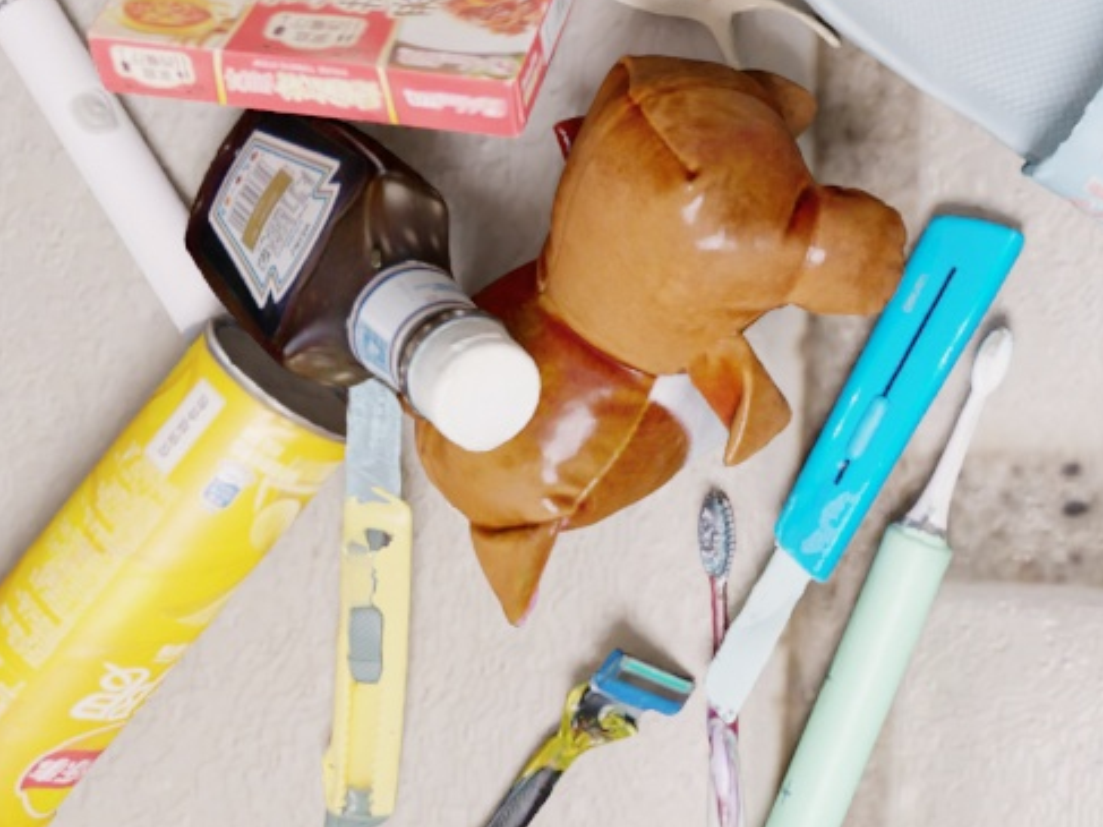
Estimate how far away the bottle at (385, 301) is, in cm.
69.6
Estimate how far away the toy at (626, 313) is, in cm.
71.2
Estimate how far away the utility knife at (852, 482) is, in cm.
74.9
